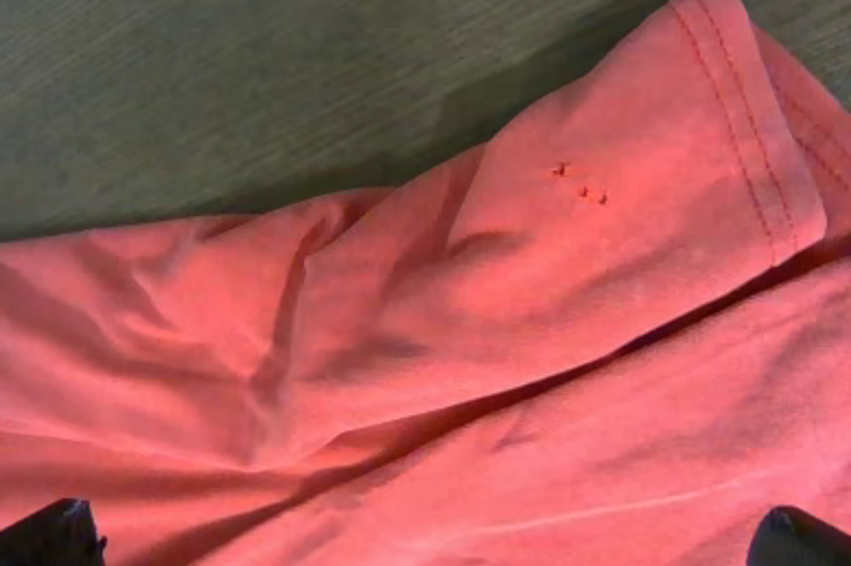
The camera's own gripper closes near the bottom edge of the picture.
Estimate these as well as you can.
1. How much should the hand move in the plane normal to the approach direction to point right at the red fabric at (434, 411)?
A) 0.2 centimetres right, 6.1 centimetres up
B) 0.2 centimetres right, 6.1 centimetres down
B
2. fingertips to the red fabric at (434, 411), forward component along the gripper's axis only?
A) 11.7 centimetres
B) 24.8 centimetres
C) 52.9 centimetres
A
